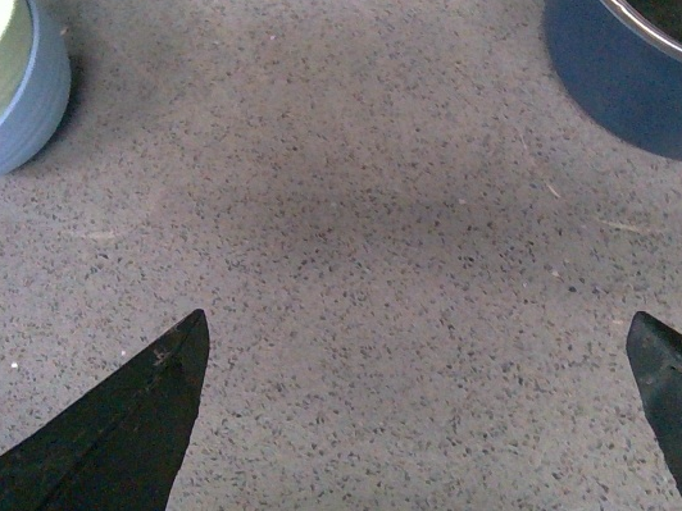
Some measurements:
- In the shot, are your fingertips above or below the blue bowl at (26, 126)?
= below
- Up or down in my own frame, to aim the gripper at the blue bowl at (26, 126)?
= down
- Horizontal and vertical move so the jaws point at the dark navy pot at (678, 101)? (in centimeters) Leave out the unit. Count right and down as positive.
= 11.4, -0.7
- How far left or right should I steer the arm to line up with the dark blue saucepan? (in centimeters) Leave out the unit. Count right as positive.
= 9.5
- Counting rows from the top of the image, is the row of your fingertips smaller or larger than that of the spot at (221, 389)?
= smaller
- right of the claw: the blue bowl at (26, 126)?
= no
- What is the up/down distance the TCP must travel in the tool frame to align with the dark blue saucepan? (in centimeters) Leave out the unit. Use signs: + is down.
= -3.3
